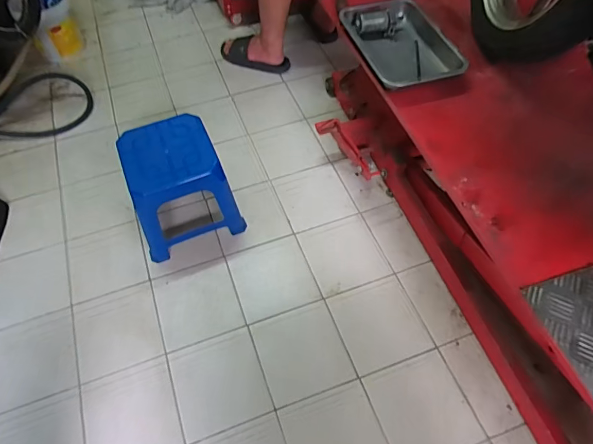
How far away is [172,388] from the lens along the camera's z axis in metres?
0.885

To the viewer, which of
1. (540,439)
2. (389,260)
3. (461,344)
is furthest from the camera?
(389,260)

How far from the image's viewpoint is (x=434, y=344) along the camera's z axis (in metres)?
0.948

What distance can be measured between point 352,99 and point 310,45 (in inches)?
14.62

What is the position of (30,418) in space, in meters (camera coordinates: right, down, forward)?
(-0.603, 0.446, 0.868)

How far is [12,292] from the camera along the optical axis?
37.70 inches

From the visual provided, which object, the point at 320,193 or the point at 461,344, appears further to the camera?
the point at 320,193

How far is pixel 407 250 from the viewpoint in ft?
3.549

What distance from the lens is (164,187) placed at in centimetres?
87.1

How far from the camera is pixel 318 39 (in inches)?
65.20

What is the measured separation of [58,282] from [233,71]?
94.5 cm

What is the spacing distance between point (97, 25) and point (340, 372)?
165.7 centimetres

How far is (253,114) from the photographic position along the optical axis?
136.3cm

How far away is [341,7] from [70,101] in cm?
98.6

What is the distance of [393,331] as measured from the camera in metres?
0.955

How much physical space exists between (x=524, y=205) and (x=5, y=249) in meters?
1.288

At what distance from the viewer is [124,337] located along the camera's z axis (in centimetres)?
92.4

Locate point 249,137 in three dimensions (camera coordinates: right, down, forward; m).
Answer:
(-0.157, -0.279, 1.300)

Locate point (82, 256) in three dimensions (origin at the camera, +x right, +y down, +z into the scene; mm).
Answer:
(-611, 99, 1100)

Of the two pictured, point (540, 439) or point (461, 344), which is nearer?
point (540, 439)

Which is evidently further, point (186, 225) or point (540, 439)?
point (186, 225)

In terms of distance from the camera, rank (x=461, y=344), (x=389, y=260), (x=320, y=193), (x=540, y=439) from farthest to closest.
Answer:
(x=320, y=193)
(x=389, y=260)
(x=461, y=344)
(x=540, y=439)

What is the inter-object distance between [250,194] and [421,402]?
0.699 m
